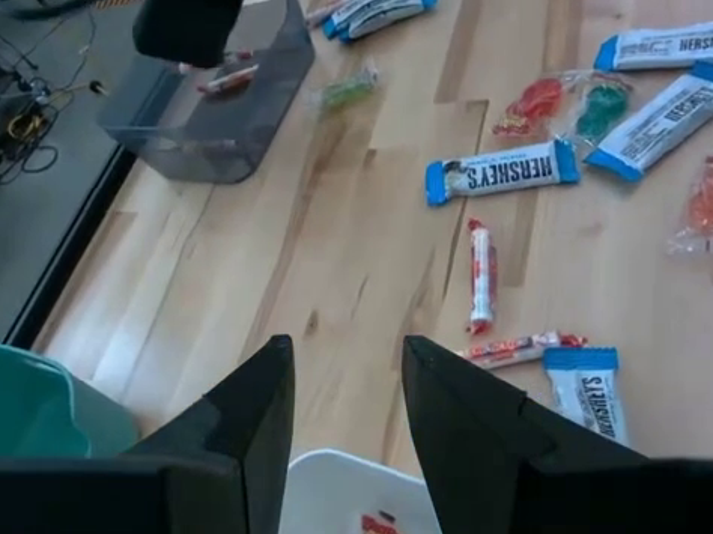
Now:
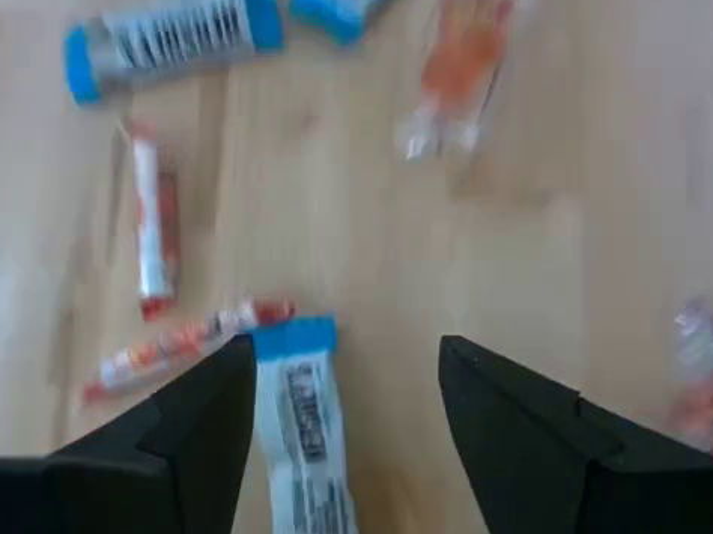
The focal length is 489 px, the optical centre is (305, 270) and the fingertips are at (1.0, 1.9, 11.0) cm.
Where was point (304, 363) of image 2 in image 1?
[595, 374]
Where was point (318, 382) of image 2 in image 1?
[606, 389]
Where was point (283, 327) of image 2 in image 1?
[579, 349]
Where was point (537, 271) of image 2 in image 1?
out of view
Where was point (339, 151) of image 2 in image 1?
[621, 246]
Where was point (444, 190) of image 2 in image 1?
[707, 279]
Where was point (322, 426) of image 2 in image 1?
[610, 416]
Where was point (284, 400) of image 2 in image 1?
[581, 394]
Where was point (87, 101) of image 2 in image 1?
[437, 205]
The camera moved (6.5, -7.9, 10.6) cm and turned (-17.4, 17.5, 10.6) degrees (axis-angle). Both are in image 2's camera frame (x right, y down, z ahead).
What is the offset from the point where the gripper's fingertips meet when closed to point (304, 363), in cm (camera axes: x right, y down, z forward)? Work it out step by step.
Match in image 1: (595, 374)
Lens distortion: small
Without the rotation = (595, 374) rotated by (17.4, -17.5, -10.6) degrees = (418, 185)
Disparity in y = 185 − 363 = -178 px
Pixels from centre = 185 − 270 = -85 px
Depth = (focal length × move down − pixels from centre × move ahead) ÷ disparity = (489 × (-7.9) − (-85) × 10.6) ÷ (-178) = (-3863.1 − (-901)) ÷ (-178) = -2962.1 ÷ (-178) = 16.6 cm
Right of the camera = (x − centre x) × depth ÷ focal length = (304 − 305) × 16.6 ÷ 489 = 0.0 cm
Down from the camera = (y − centre y) × depth ÷ focal length = (363 − 270) × 16.6 ÷ 489 = 3.2 cm
Offset = (right, down, depth) − fingertips = (0.0, 3.2, 16.6) − (1.0, 1.9, 11.0) = (-1.0, 1.3, 5.6) cm
Would the fingertips close on that exact spot? no
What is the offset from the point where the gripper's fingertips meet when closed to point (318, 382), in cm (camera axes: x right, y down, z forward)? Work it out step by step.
Match in image 1: (606, 389)
Lens distortion: small
Without the rotation = (606, 389) rotated by (17.4, -17.5, -10.6) degrees = (427, 196)
Disparity in y = 196 − 382 = -186 px
Pixels from centre = 196 − 270 = -74 px
Depth = (focal length × move down − pixels from centre × move ahead) ÷ disparity = (489 × (-7.9) − (-74) × 10.6) ÷ (-186) = (-3863.1 − (-784.4)) ÷ (-186) = -3078.7 ÷ (-186) = 16.6 cm
Right of the camera = (x − centre x) × depth ÷ focal length = (318 − 305) × 16.6 ÷ 489 = 0.4 cm
Down from the camera = (y − centre y) × depth ÷ focal length = (382 − 270) × 16.6 ÷ 489 = 3.8 cm
Offset = (right, down, depth) − fingertips = (0.4, 3.8, 16.6) − (1.0, 1.9, 11.0) = (-0.6, 1.9, 5.6) cm
Would the fingertips close on that exact spot? no
